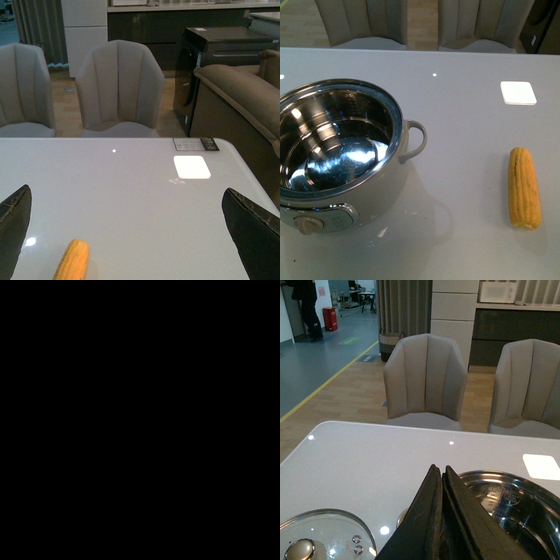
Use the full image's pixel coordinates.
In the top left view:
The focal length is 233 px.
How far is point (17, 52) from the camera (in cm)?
117.9
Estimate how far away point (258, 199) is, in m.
0.576
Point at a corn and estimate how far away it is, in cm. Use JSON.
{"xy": [72, 261], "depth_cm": 37.9}
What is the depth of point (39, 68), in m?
1.160
